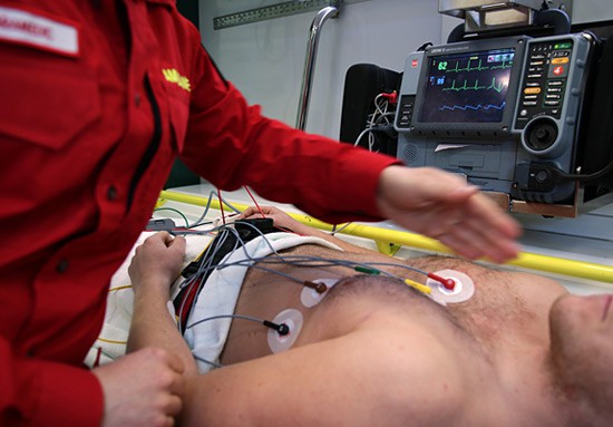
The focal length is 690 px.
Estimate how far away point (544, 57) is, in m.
1.18
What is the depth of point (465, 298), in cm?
89.3
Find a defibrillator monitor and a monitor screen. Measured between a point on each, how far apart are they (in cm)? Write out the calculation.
Defibrillator monitor: at (497, 112), depth ≈ 122.1 cm
Monitor screen: at (466, 87), depth ≈ 126.7 cm
Difference across the image ≈ 6.8 cm
Depth difference = 126.7 - 122.1 = 4.6 cm
Total distance = √(difference across the image² + depth difference²) = √(6.8² + 4.6²) = 8.2 cm
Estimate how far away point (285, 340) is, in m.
0.86
